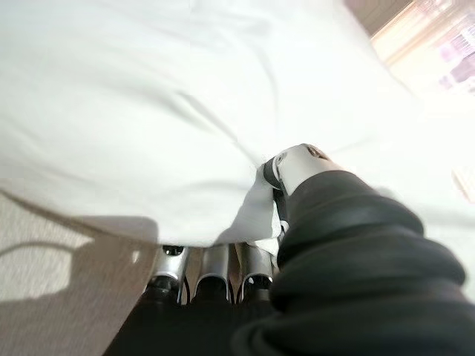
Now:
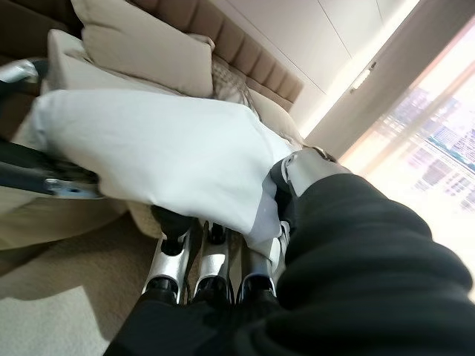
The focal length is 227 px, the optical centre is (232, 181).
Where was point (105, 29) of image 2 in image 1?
out of view
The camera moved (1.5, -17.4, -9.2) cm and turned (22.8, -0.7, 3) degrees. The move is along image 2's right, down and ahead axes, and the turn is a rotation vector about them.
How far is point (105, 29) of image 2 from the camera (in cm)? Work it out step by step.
Match in image 1: out of view, so can't triangulate
Depth ≈ 85.5 cm
